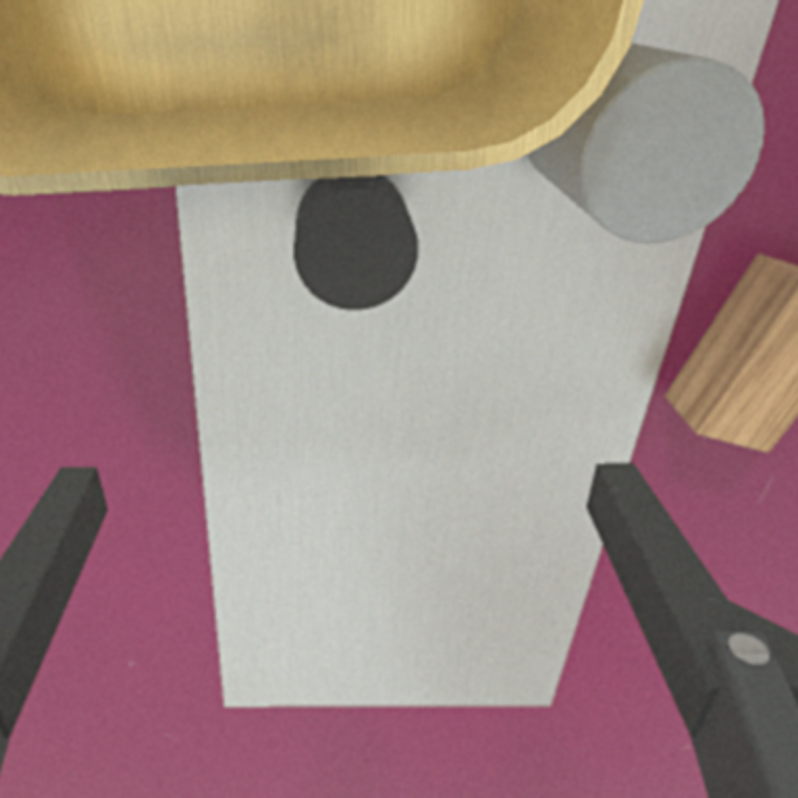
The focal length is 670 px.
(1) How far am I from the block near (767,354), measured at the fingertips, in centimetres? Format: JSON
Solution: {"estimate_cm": 21.6}
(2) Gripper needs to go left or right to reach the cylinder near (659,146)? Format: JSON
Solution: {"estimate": "right"}
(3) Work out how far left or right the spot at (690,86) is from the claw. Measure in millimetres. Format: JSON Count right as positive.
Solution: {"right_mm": 89}
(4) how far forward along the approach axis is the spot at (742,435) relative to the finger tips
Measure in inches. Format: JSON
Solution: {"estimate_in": 5.2}
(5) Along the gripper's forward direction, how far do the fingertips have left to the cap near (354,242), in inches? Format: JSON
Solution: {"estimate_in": 4.9}
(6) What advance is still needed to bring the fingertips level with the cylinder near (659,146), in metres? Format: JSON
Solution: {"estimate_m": 0.094}
